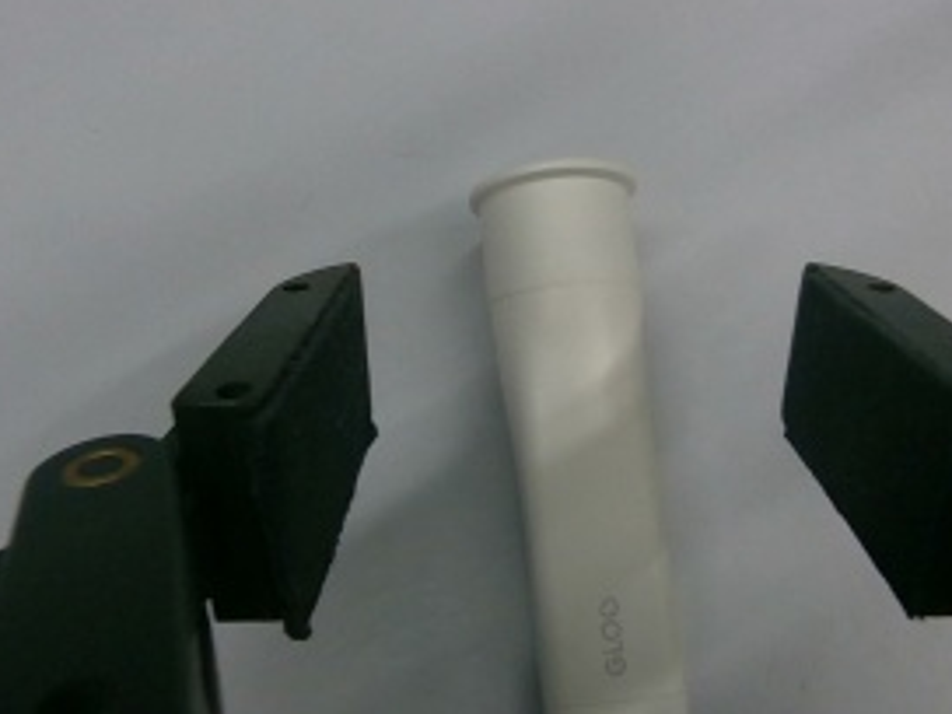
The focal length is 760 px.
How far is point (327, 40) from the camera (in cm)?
14.3
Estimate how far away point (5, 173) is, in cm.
13.5
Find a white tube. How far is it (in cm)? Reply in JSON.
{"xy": [551, 208], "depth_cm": 11.4}
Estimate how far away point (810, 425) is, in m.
0.102
